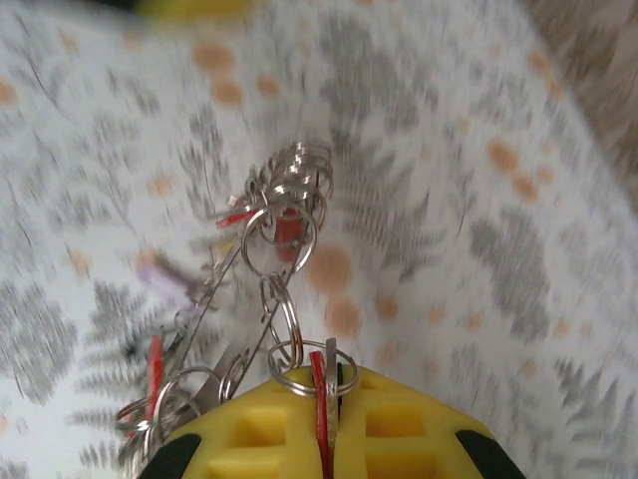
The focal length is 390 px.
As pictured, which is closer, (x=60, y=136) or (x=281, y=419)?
(x=281, y=419)

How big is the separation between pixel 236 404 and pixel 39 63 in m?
0.347

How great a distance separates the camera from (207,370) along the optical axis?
0.247m

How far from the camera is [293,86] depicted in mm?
363

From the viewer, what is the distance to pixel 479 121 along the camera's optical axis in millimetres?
420

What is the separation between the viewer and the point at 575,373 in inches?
13.39

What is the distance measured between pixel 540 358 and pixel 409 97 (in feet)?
0.912

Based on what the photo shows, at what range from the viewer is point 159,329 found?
0.844 ft

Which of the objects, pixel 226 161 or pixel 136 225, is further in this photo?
pixel 226 161

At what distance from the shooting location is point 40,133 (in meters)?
0.280

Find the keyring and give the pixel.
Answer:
[292,178]

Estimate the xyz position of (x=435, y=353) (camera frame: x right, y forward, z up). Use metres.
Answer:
(0.090, 0.308, -0.091)

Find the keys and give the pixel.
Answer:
[287,228]

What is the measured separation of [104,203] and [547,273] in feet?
1.276

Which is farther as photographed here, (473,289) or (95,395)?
(473,289)

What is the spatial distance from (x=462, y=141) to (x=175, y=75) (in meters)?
0.282

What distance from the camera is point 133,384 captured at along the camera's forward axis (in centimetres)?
24.2

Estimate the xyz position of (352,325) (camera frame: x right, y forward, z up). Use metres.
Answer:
(0.023, 0.297, -0.066)

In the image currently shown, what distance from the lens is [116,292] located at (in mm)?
257
